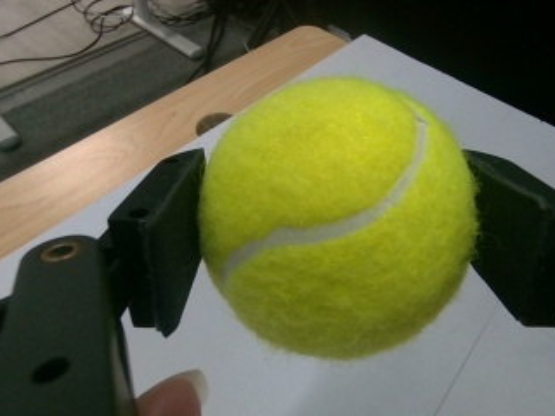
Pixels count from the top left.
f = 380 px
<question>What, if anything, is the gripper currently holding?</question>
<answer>A yellow tennis ball</answer>
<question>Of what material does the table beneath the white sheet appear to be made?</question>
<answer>The table appears to be made of light-coloured wood or a wood-effect laminate.</answer>
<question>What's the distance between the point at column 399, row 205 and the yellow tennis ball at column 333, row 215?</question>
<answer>1.4 centimetres.</answer>
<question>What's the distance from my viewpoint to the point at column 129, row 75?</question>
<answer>161.1 centimetres.</answer>
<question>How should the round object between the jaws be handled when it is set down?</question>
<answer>It should be lowered gently onto the surface and steadied before release so that it does not roll away.</answer>
